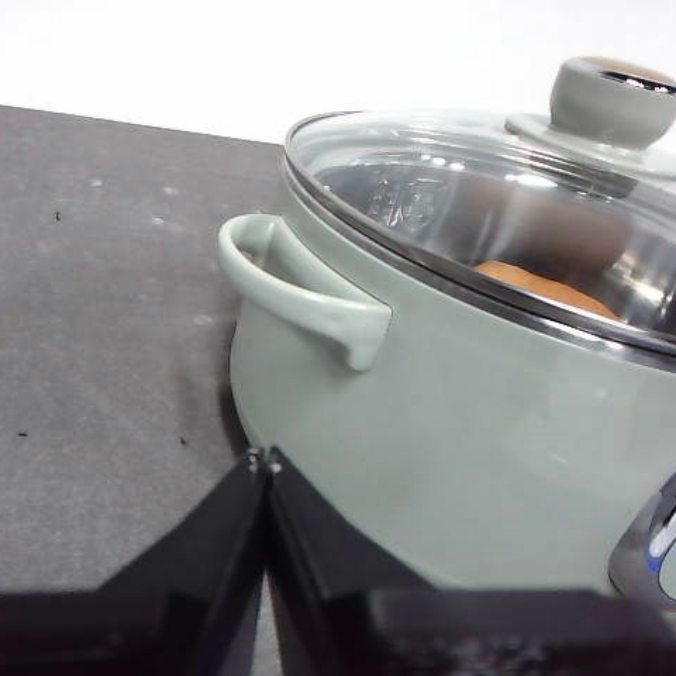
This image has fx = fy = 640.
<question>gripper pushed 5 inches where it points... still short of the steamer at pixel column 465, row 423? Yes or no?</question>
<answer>no</answer>
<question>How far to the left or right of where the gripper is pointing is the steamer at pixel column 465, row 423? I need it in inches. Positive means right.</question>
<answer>2</answer>
